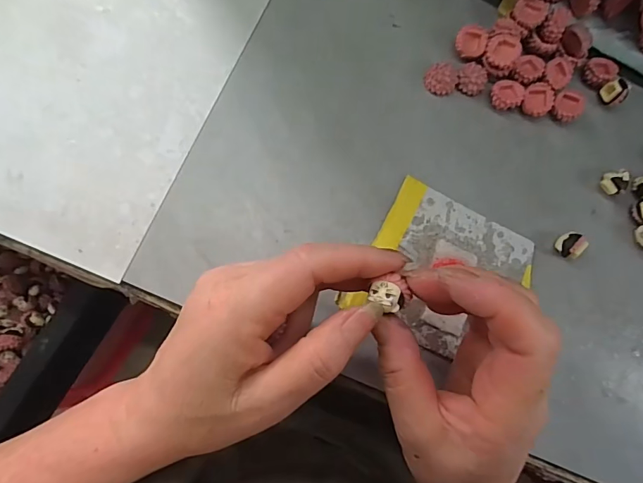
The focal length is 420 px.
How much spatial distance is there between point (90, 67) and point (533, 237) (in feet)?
0.93

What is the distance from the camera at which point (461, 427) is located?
0.17 metres

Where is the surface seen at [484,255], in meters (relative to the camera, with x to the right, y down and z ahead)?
(0.101, 0.009, 0.254)

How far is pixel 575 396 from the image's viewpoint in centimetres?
24.6

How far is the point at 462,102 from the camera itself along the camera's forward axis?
0.906ft

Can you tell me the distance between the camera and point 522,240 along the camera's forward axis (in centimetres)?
25.8

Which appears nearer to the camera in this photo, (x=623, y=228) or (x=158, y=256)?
(x=158, y=256)

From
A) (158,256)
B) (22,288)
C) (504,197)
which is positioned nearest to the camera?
(158,256)

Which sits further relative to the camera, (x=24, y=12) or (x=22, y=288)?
(x=22, y=288)

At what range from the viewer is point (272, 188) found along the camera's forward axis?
0.825 ft

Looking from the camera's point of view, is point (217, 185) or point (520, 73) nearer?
point (217, 185)

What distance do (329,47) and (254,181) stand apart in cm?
9.8

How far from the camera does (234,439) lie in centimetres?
18.3

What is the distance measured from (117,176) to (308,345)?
0.15 meters

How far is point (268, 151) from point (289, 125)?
0.02 metres

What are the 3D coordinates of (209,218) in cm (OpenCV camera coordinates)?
(-6.3, -1.3, 24.4)

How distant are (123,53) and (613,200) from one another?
0.32 m

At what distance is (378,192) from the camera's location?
0.26 m

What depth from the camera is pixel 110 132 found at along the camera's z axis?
24.8cm

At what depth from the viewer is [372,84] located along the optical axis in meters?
0.27

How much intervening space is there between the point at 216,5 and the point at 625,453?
374mm

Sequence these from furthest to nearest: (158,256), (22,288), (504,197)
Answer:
(22,288) → (504,197) → (158,256)

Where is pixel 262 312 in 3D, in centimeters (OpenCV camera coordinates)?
(-2.3, 2.8, 16.6)
